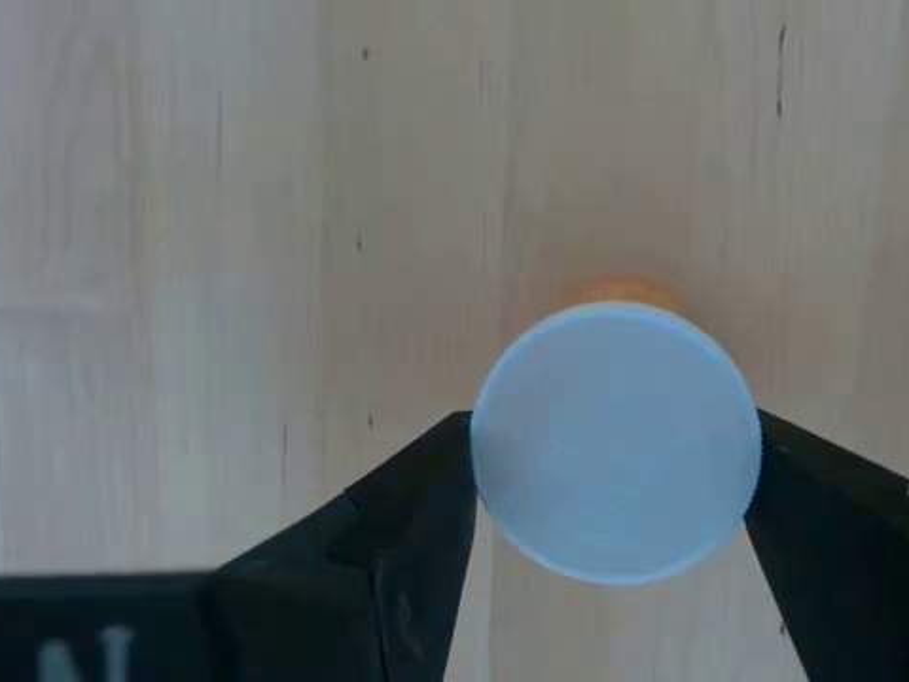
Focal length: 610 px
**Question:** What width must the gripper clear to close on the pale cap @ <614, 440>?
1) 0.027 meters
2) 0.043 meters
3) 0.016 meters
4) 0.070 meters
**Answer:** 2

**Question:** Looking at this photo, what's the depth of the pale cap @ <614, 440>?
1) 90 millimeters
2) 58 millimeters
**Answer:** 1

